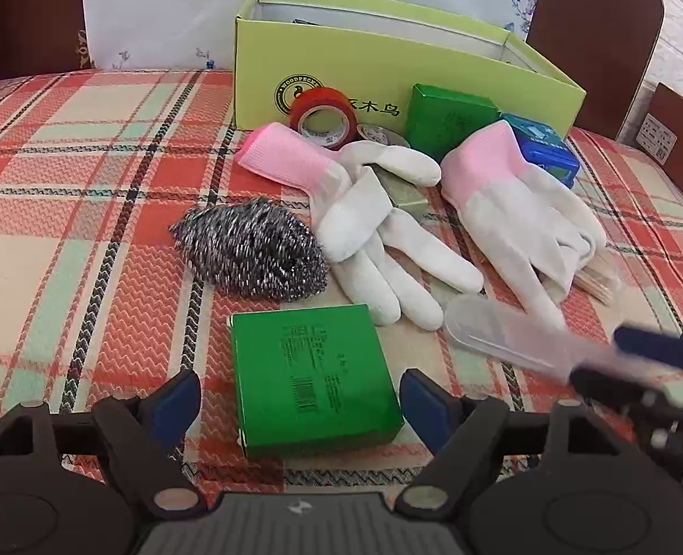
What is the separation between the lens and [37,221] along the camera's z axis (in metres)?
0.198

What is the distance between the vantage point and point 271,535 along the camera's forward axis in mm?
52

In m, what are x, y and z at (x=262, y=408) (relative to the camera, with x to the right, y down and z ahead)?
(-0.027, 0.047, 0.143)

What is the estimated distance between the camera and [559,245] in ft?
0.716

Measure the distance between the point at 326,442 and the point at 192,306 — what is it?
0.299 feet

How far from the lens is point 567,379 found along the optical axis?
0.619 ft

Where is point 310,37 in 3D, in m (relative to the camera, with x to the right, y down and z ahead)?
(-0.017, -0.154, 0.239)

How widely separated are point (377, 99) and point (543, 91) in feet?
0.437

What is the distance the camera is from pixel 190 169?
0.251 m

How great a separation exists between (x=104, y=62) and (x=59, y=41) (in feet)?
0.198

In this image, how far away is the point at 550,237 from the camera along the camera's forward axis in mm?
218

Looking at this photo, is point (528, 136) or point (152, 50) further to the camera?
point (152, 50)

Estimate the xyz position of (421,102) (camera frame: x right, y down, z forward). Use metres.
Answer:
(0.055, -0.117, 0.263)

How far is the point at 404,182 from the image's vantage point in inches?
9.56

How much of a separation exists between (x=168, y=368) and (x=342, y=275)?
9.4 cm

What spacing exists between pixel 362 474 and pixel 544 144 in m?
0.246

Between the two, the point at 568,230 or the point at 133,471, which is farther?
the point at 568,230

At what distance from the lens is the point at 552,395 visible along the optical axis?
19.1cm

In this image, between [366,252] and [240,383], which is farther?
[366,252]

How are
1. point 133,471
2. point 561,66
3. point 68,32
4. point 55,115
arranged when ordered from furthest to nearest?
point 561,66, point 68,32, point 55,115, point 133,471

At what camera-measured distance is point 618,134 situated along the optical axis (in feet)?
1.587

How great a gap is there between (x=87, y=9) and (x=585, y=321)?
50.7 cm

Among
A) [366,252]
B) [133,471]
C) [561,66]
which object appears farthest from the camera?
[561,66]
